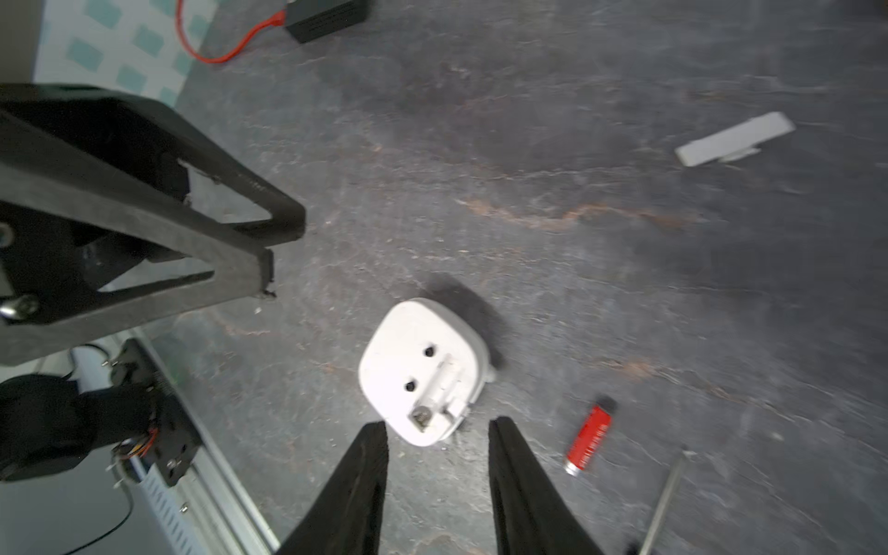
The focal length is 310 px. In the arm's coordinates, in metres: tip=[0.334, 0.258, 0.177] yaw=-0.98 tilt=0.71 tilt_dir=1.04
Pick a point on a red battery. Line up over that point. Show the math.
Red battery: at (596, 424)
Where the gripper would land: (512, 371)
Error right in the image: about 0.058 m
Error up in the image: about -0.029 m
Image right, in the arm's axes = (cos(yaw), sin(yaw)) = (cos(-0.98), sin(-0.98)) = (0.557, -0.830)
Image up, in the arm's axes = (-sin(yaw), cos(yaw)) = (0.830, 0.557)
Move = error right * image right + error up * image up = 0.058 * (0.557, -0.830) + (-0.029) * (0.830, 0.557) = (0.008, -0.064) m
New position = tip + move = (0.334, 0.258) + (0.008, -0.064) = (0.342, 0.194) m
Distance to move = sqrt(0.008^2 + (-0.064)^2) = 0.064 m
Lined up before the move (within 0.02 m)? 0.064 >= 0.02, so no
